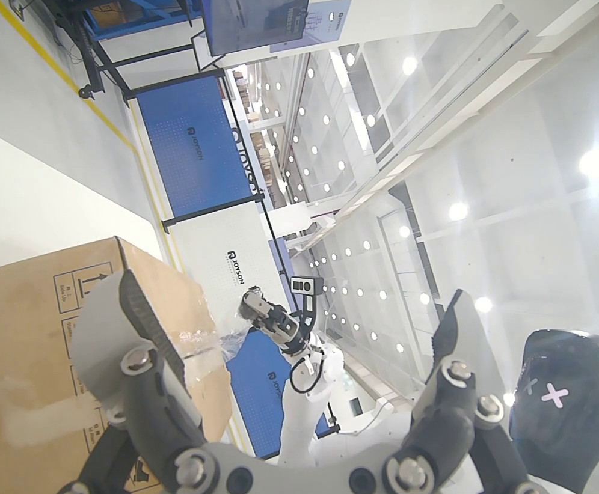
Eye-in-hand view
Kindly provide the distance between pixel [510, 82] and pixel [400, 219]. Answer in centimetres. approx. 292.2 cm
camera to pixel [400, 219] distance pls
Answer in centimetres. approx. 573.0 cm
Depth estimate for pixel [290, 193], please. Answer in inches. approx. 291.8 in
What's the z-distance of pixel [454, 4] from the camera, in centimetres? approx. 253.5 cm
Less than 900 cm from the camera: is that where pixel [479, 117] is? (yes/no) yes
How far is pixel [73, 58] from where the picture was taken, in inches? approx. 83.4 in
